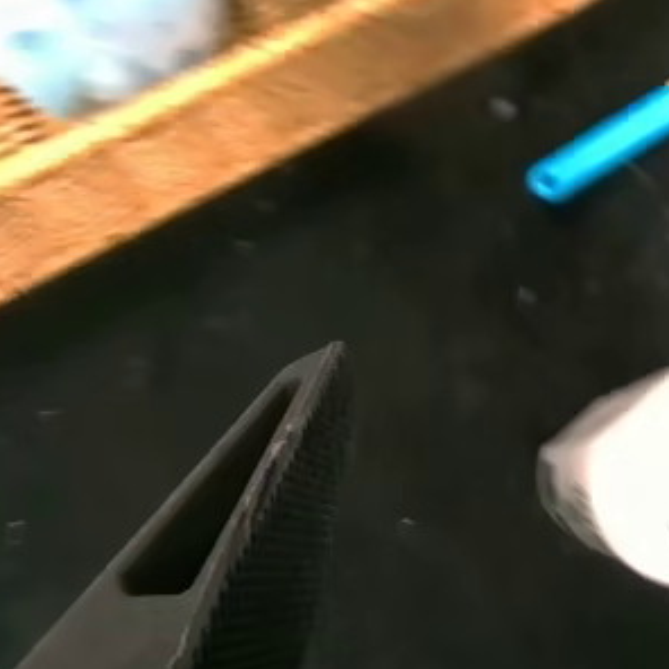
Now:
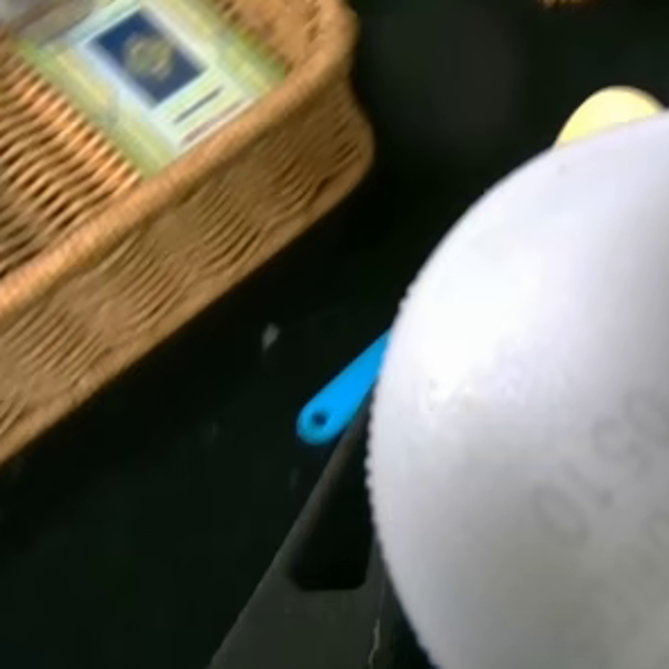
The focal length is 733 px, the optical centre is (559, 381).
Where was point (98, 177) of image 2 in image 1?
out of view
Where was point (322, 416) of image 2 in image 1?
[551, 178]
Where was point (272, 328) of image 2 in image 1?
[503, 102]
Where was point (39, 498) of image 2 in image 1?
[302, 199]
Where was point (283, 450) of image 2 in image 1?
[506, 204]
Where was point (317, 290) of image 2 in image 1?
[549, 80]
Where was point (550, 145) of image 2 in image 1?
out of view
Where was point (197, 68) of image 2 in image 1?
out of view
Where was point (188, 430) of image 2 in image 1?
[429, 172]
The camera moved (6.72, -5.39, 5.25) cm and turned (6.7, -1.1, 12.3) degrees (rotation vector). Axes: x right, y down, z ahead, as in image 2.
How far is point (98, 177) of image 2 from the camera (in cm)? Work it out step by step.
Same point in image 1: out of view, so can't triangulate
Depth by eye ≈ 26.2 cm
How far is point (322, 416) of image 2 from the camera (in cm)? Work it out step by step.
Same point in image 1: (551, 178)
Lens distortion: small
Corrected for the turn = (551, 178) rotated by (-6.7, 1.1, -12.3) degrees = (532, 272)
Shift in x = 532 - 322 = 210 px
Pixels from centre = 532 - 559 = -27 px
Depth = (focal length · move right - pixels from centre · move ahead) / shift = (733 · 6.72 - (-27) · 5.25) / 210 = (4925.76 - (-141.75)) / 210 = 5067.51 / 210 = 24.1 cm
